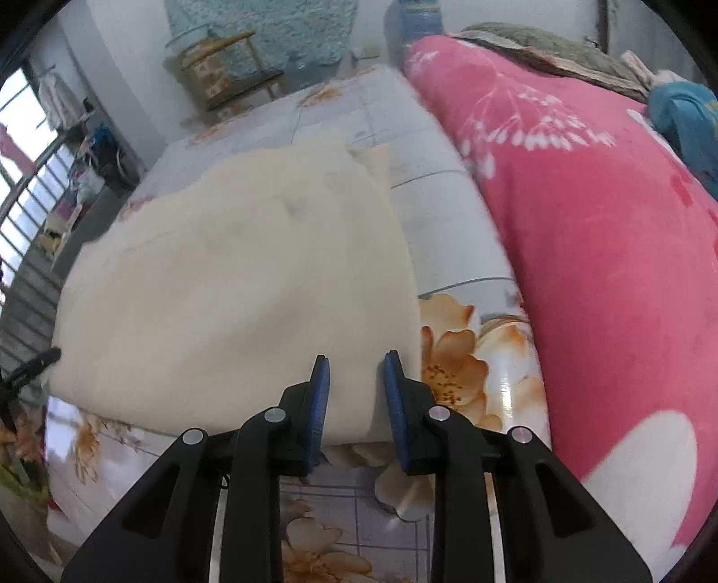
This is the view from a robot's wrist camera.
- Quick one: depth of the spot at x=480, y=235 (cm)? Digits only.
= 15.2
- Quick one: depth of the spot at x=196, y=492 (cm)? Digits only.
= 4.6
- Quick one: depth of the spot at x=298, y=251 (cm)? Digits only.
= 15.9
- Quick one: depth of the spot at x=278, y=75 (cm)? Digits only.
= 93.3
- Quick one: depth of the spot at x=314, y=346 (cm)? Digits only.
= 12.9
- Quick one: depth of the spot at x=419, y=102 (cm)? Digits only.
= 27.8
